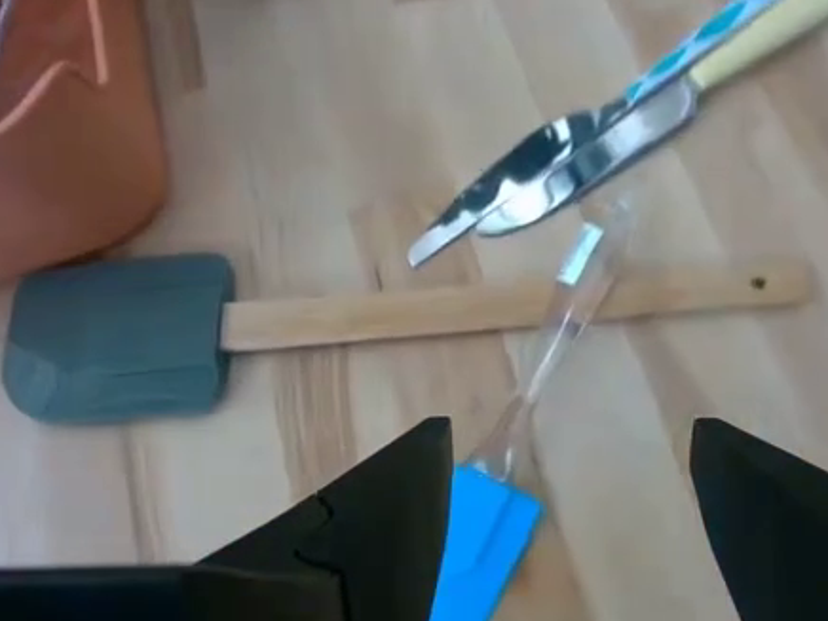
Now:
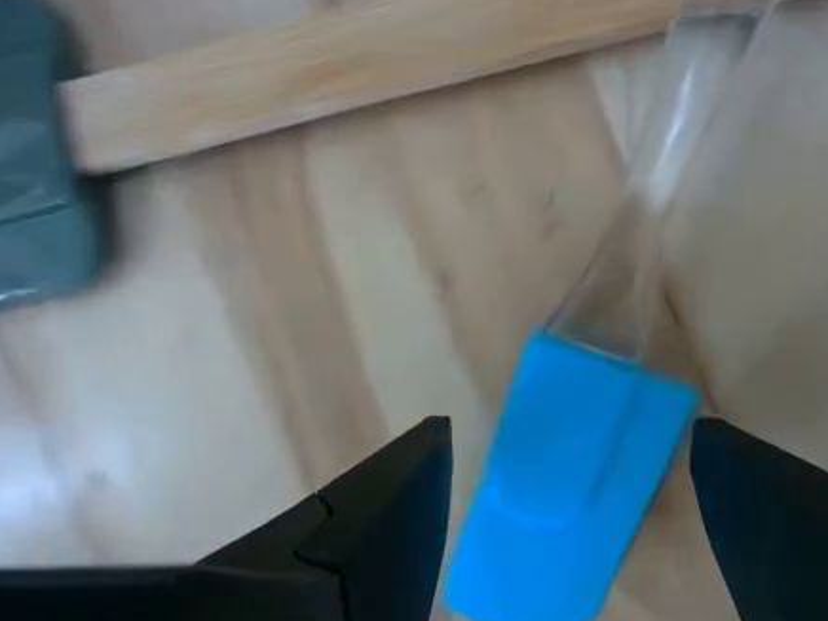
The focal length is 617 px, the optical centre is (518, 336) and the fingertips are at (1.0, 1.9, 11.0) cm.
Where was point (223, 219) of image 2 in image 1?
[292, 386]
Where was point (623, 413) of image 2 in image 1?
[502, 507]
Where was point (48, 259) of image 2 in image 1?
[190, 393]
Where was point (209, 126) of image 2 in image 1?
[300, 336]
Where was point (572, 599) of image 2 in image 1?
out of view
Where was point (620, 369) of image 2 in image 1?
[503, 486]
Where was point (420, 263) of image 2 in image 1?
[401, 422]
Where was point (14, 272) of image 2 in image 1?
[168, 398]
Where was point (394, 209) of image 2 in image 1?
[391, 393]
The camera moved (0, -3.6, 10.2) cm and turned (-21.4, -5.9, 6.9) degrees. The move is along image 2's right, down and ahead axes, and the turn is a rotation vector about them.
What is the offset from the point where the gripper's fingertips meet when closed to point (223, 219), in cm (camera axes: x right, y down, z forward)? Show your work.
Match in image 1: (292, 386)
Lens distortion: small
With the camera's turn undone = (292, 386) rotated by (21.4, 5.9, -6.9) degrees = (350, 176)
Parallax in x = 350 - 223 = 127 px
Pixels from centre = 350 - 518 = -168 px
Depth = (focal length * move right - pixels from centre * move ahead) / parallax = (617 * 0 - (-168) * 10.2) / 127 = (0 - (-1713.6)) / 127 = 1713.6 / 127 = 13.5 cm
Right of the camera = (x - centre x) * depth / focal length = (223 - 518) * 13.5 / 617 = -6.5 cm
Down from the camera = (y - centre y) * depth / focal length = (219 - 336) * 13.5 / 617 = -2.6 cm
From the fingertips = (right, down, depth) - fingertips = (-6.5, -2.6, 13.5) - (1.0, 1.9, 11.0) = (-7.5, -4.5, 2.5) cm
Would the fingertips close on that exact spot? no
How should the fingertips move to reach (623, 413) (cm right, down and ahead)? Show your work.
Match in image 1: (502, 507)
Lens distortion: small
With the camera's turn undone = (502, 507) rotated by (21.4, 5.9, -6.9) degrees = (572, 270)
Parallax in y = 270 - 413 = -143 px
Pixels from centre = 270 - 336 = -66 px
Depth = (focal length * move down - pixels from centre * move ahead) / parallax = (617 * (-3.6) - (-66) * 10.2) / (-143) = (-2221.2 - (-673.2)) / (-143) = -1548 / (-143) = 10.8 cm
Right of the camera = (x - centre x) * depth / focal length = (623 - 518) * 10.8 / 617 = 1.8 cm
Down from the camera = (y - centre y) * depth / focal length = (413 - 336) * 10.8 / 617 = 1.3 cm
From the fingertips = (right, down, depth) - fingertips = (1.8, 1.3, 10.8) - (1.0, 1.9, 11.0) = (0.8, -0.6, -0.2) cm
Would the fingertips close on that exact spot? yes
